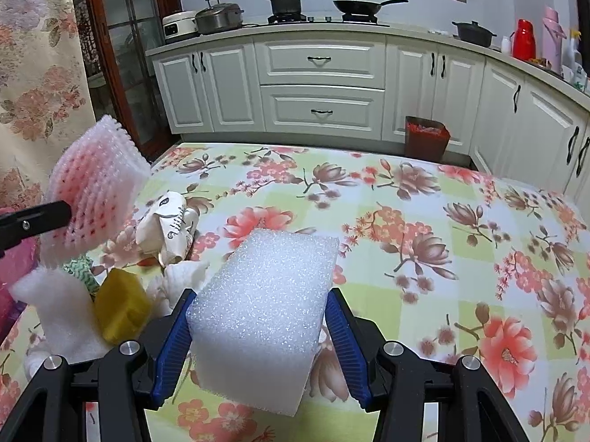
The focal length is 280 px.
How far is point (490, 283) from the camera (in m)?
0.199
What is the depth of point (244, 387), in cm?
11.1
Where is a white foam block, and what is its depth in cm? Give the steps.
Position in the image: (256, 318)
Endpoints: (194, 300), (320, 329)
Size in the image = sqrt((320 - 194)^2 + (329 - 300)^2) = 129 px
Physical size: about 5.1 cm
Distance = focal length * physical size / size in the image = 280 * 5.1 / 129 = 11.1 cm
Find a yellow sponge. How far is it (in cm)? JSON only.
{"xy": [123, 306], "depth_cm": 18.7}
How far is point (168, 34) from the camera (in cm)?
147.3
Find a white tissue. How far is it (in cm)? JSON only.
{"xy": [58, 296], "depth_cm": 17.7}
